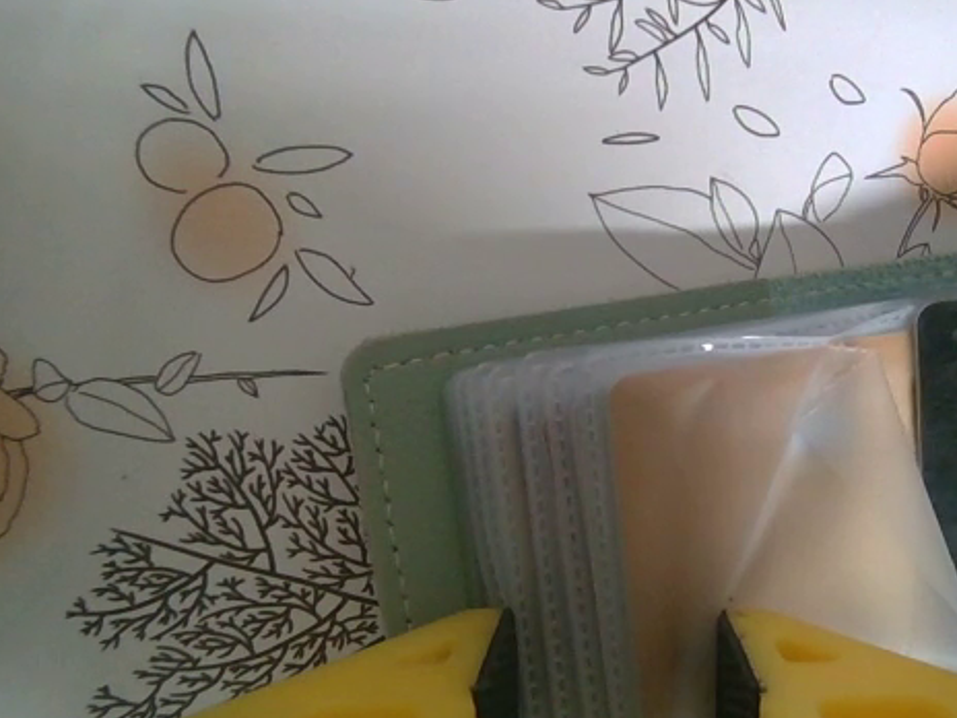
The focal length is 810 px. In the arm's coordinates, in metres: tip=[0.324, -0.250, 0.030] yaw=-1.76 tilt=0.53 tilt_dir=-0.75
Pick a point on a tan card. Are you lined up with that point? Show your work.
Tan card: pixel (739, 477)
Where the gripper would land: (616, 648)
Error right in the image ≈ 0.013 m
Error up in the image ≈ 0.020 m
Image right, in the arm's axes = (cos(yaw), sin(yaw)) = (cos(-1.76), sin(-1.76)) = (-0.188, -0.982)
Image up, in the arm's axes = (-sin(yaw), cos(yaw)) = (0.982, -0.188)
Move = error right × image right + error up × image up = 0.013 × (-0.188, -0.982) + 0.020 × (0.982, -0.188) = (0.017, -0.017) m
Target = tip + move = (0.324, -0.250) + (0.017, -0.017) = (0.341, -0.267) m
Length of the move = √(0.017² + (-0.017)²) = 0.024 m
Lined up (within 0.02 m)? 0.024 ≥ 0.02, so no
